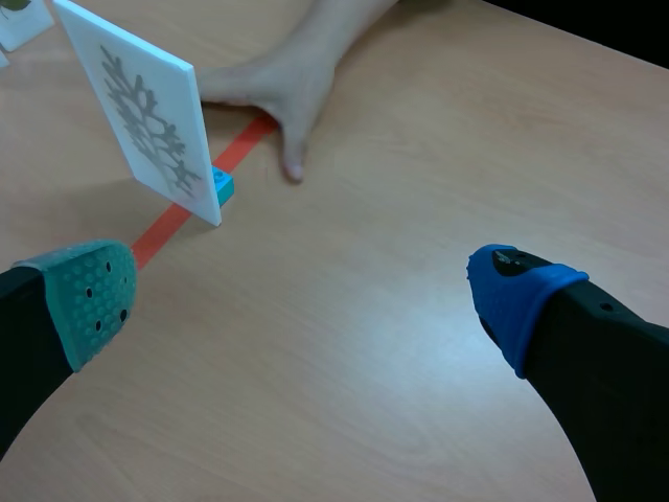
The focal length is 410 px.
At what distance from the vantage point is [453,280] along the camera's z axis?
337 mm

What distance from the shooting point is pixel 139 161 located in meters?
0.321

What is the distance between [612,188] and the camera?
0.403 metres

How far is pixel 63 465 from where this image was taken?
24.8 centimetres

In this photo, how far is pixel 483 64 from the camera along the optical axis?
47.5 cm

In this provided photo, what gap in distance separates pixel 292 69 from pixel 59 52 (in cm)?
26.0

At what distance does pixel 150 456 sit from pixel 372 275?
7.80 inches

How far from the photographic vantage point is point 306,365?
293 millimetres

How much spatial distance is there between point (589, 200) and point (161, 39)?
1.565ft

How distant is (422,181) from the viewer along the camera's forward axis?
38.3 cm

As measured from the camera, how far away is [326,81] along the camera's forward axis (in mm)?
377

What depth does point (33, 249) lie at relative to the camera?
1.026 feet

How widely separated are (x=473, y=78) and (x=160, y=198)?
0.357 metres

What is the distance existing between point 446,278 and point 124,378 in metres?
0.251

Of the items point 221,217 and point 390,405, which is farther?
point 221,217

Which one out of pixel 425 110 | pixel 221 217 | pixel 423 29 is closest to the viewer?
pixel 221 217

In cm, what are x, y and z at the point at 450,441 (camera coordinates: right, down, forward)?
(7.5, 13.2, 27.9)

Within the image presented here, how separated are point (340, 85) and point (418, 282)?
235mm

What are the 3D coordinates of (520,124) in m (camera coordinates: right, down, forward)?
(0.191, -0.132, 0.433)

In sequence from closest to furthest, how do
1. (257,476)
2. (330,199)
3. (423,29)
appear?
(257,476) < (330,199) < (423,29)

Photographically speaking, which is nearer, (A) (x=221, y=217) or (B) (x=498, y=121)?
(A) (x=221, y=217)

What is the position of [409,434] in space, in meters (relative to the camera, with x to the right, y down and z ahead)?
(0.047, 0.127, 0.278)

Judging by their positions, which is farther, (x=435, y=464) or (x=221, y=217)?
(x=221, y=217)
